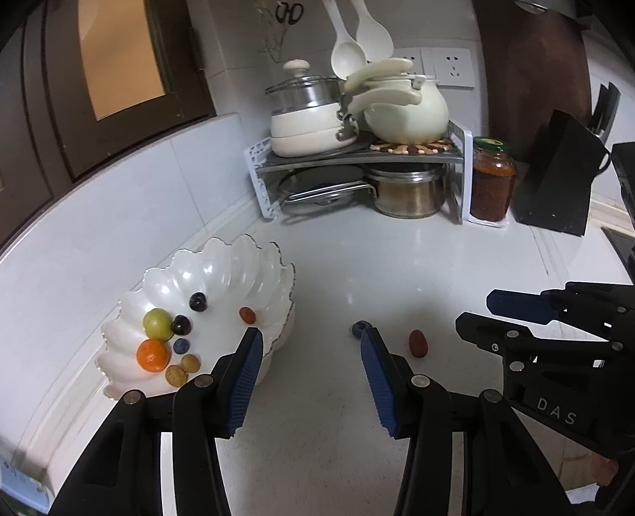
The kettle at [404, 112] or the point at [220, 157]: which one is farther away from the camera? The point at [220, 157].
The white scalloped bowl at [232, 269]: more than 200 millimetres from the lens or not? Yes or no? Yes.
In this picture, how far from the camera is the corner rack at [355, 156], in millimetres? 398 millimetres.
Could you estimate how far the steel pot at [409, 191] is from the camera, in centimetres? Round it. 41 centimetres.
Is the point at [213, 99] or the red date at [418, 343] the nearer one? The red date at [418, 343].
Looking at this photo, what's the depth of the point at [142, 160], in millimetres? 315 millimetres.
